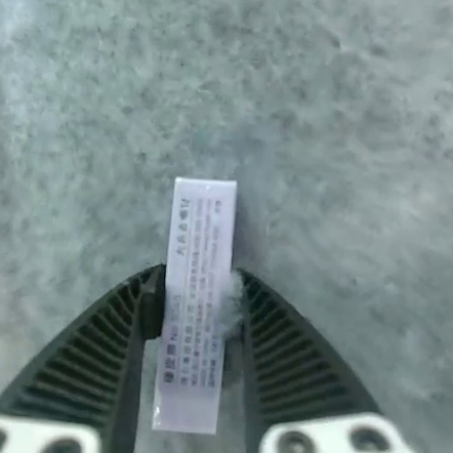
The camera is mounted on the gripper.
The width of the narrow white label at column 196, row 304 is 1.7 centimeters.
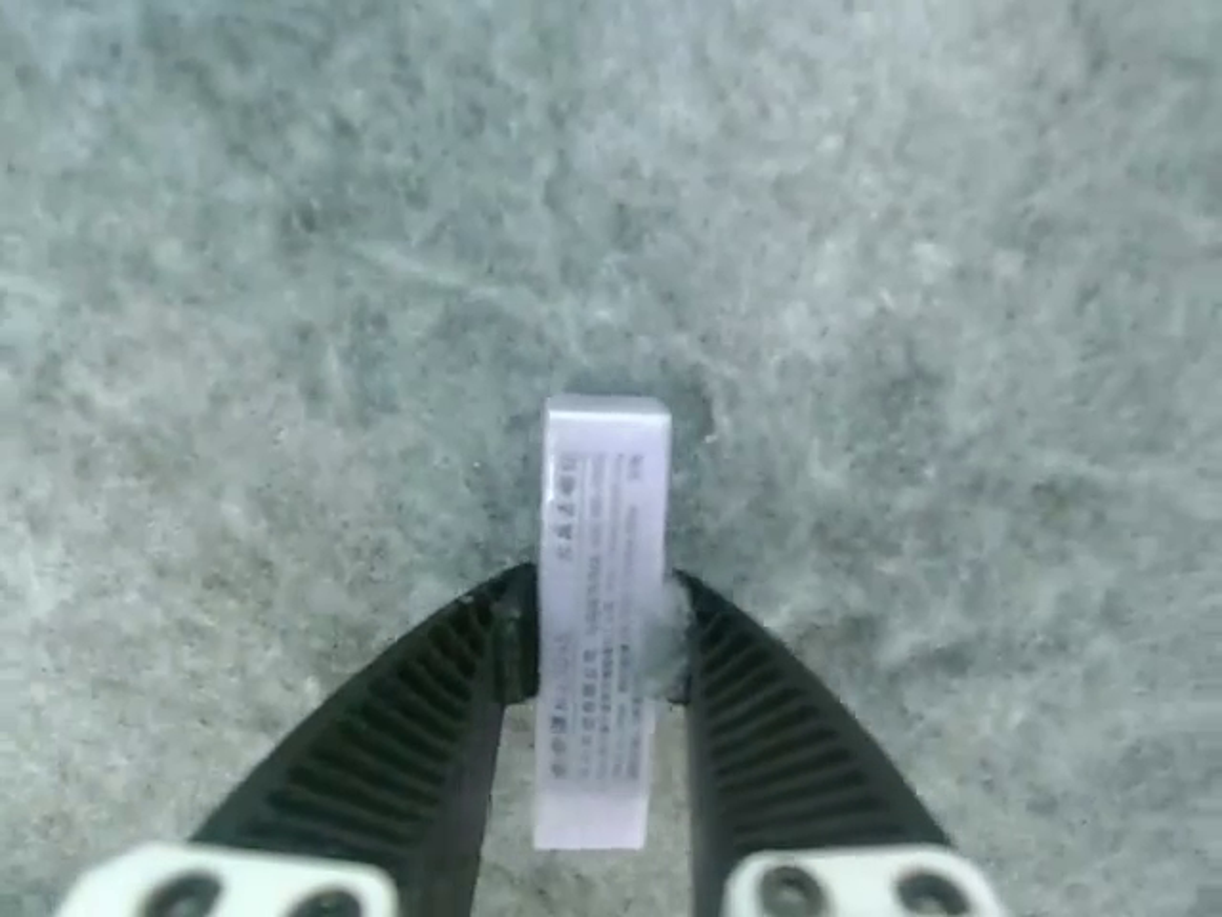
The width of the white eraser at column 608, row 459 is 1.5 centimeters.
